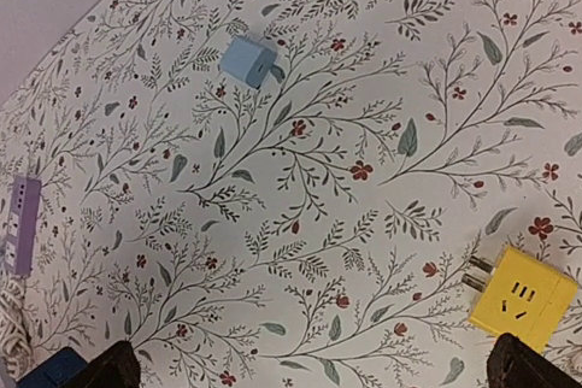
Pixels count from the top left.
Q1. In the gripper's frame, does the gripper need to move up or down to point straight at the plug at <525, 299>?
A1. Go down.

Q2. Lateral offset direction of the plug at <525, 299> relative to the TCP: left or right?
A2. Pretty sure it's right.

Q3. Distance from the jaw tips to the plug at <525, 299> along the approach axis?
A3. Approximately 11.0 cm.

